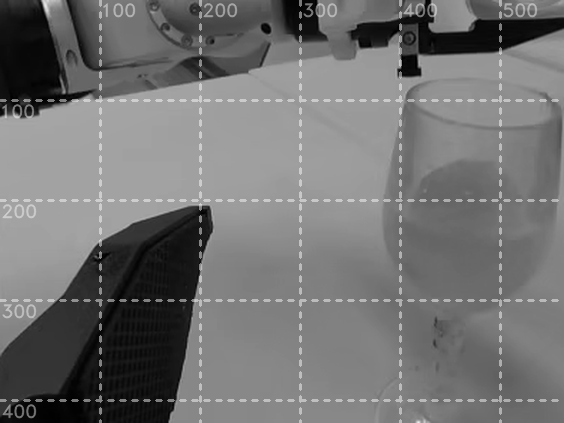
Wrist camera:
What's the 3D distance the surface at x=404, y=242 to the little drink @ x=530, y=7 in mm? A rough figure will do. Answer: They're about 105 millimetres apart.
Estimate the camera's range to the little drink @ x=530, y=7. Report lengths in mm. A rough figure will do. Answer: Estimated at 208 millimetres.
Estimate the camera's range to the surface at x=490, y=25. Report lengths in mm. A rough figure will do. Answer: 224 millimetres.
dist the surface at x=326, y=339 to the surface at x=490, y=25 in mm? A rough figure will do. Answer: Roughly 189 millimetres in a straight line.
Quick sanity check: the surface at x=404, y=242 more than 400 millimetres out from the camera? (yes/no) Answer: no
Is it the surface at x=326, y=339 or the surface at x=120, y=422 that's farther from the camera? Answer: Probably the surface at x=326, y=339.
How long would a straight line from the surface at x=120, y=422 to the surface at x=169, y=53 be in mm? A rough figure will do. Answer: Somewhere around 225 millimetres.
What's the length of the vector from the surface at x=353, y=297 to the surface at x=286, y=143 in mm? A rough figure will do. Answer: Around 233 millimetres, point to point.
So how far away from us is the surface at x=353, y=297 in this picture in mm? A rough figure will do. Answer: Around 347 millimetres.
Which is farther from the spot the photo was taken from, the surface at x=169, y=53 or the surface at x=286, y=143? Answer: The surface at x=286, y=143 is deeper.
